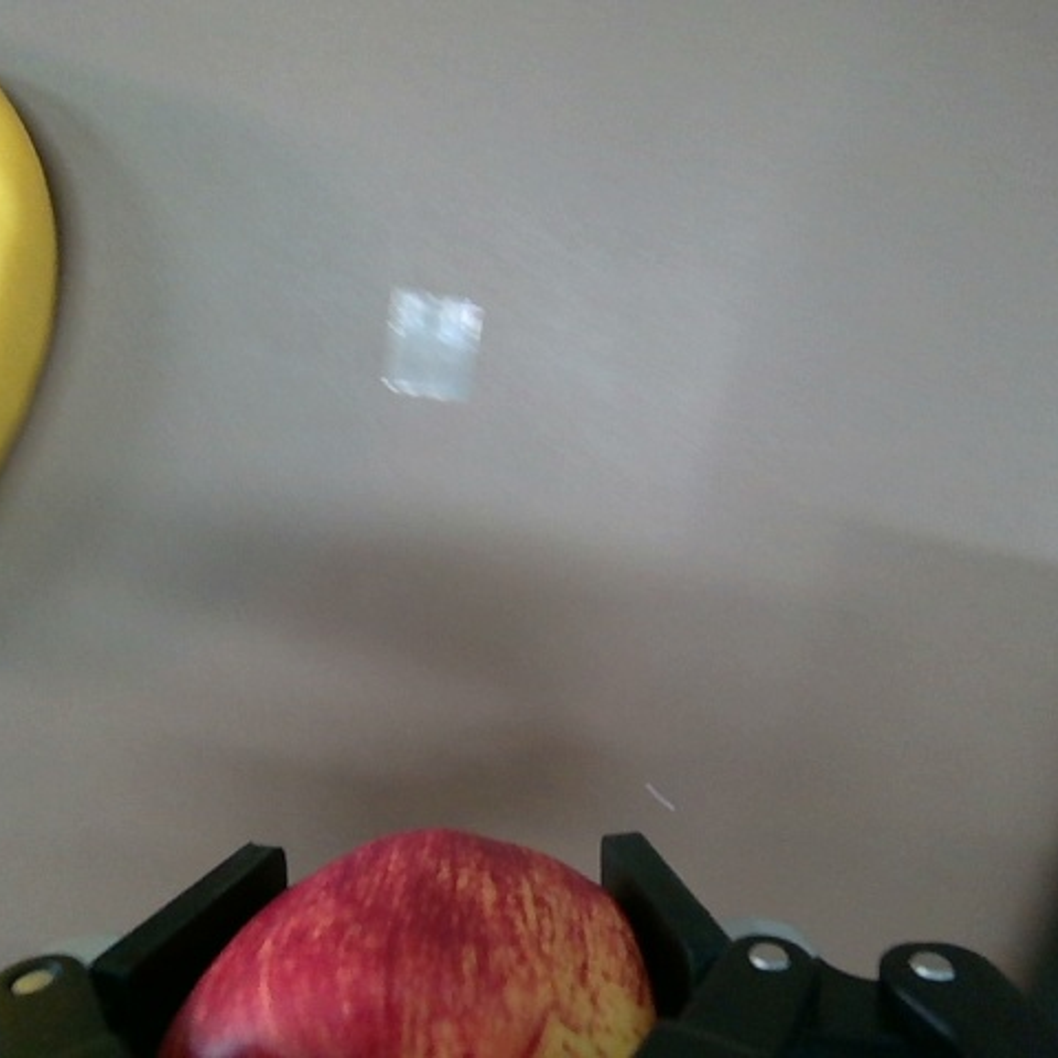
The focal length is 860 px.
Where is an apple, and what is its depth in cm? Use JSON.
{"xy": [433, 942], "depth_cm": 9.8}
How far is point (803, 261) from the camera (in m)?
0.257
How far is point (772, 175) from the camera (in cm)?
25.4
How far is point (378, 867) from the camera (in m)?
0.108
